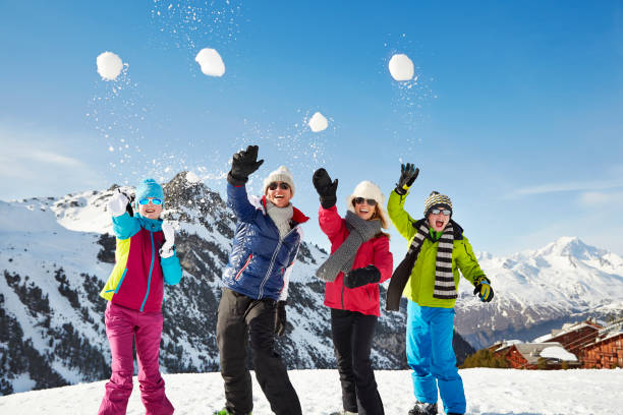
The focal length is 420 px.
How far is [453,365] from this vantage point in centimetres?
421

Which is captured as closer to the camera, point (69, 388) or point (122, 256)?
point (122, 256)

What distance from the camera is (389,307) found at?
457 cm

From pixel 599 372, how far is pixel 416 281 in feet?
18.7

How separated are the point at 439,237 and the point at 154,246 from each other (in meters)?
2.89

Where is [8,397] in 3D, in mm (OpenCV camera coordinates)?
(-4801, 3010, 6691)

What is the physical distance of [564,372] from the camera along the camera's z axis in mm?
7484

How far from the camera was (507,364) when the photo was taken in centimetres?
4112

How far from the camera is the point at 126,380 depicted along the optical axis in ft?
11.4

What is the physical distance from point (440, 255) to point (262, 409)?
2613 mm

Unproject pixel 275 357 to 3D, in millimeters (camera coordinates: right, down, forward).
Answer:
(-294, 1223, 3438)

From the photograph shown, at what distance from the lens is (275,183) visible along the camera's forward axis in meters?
3.92

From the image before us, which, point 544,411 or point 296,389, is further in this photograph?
point 296,389

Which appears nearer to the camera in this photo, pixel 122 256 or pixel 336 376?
pixel 122 256

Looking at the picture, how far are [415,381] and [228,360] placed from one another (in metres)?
1.99

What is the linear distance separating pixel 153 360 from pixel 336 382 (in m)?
3.48

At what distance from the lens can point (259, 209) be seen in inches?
148

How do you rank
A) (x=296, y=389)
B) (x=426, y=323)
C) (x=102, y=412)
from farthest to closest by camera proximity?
(x=296, y=389), (x=426, y=323), (x=102, y=412)

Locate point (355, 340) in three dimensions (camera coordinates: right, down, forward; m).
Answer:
(0.39, 1.18, 3.76)

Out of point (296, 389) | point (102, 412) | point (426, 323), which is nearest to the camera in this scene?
point (102, 412)

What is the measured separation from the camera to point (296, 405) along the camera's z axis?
3.31 meters

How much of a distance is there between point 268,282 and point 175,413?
2248 mm

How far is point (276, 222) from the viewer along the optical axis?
373 centimetres
